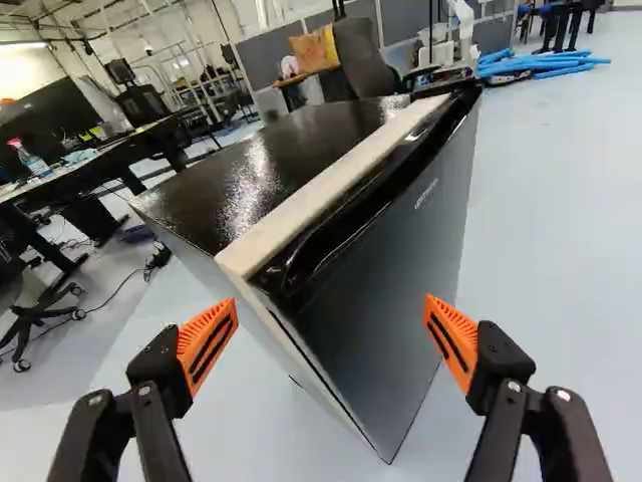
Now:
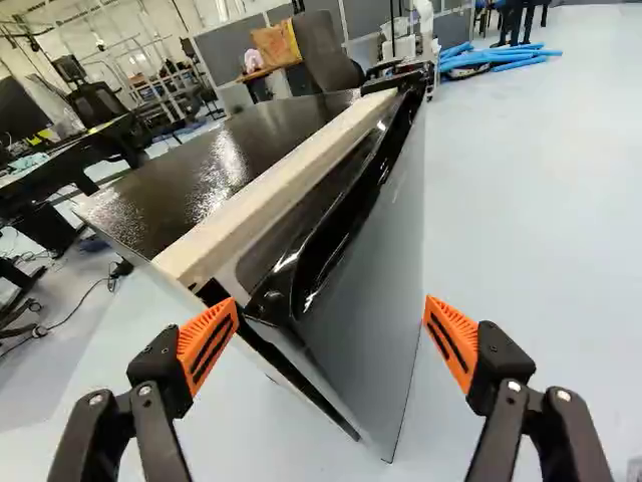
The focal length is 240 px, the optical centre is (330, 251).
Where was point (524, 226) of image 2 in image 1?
[567, 242]
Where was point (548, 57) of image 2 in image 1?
[595, 65]
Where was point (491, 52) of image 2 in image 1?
[532, 59]
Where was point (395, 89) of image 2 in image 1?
[447, 95]
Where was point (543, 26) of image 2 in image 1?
[590, 33]
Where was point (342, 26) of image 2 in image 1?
[378, 32]
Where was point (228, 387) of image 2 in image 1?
[249, 383]
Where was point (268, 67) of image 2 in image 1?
[303, 73]
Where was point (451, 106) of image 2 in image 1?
[489, 114]
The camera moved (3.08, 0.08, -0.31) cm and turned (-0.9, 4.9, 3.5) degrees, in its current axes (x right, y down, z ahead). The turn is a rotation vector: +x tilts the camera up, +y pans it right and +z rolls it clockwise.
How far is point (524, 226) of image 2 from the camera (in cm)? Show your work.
Same point in image 1: (567, 242)
Lens distortion: small
Corrected for the turn = (567, 242) rotated by (0.9, -4.9, -3.5) degrees = (529, 226)
Disparity in x = 529 - 524 = 5 px, too small to triangulate
Estimated depth ≈ 113.3 cm
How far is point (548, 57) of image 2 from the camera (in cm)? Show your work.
Same point in image 1: (595, 65)
Lens distortion: too large to triangulate
Estimated depth ≈ 285.8 cm
